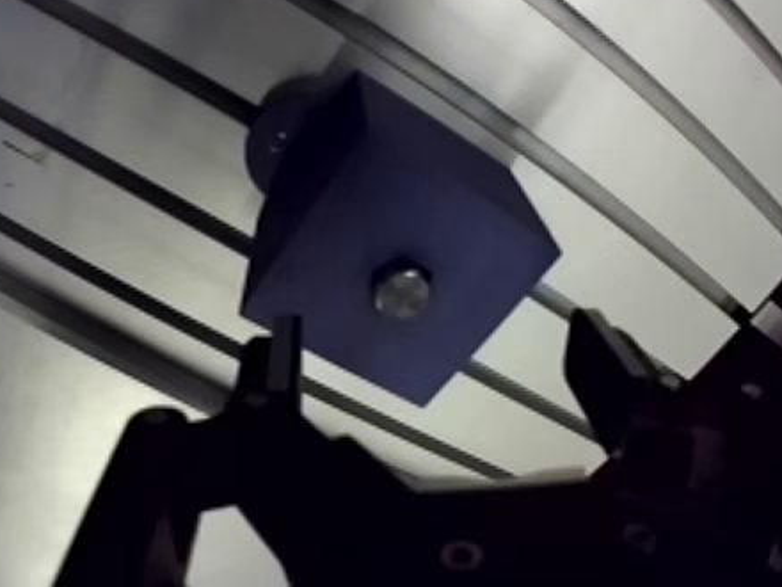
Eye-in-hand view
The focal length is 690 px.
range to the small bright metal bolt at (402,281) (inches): 8.2
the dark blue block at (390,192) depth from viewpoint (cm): 19.7
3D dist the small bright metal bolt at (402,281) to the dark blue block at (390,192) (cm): 2.8
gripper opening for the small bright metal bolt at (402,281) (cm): 1.7
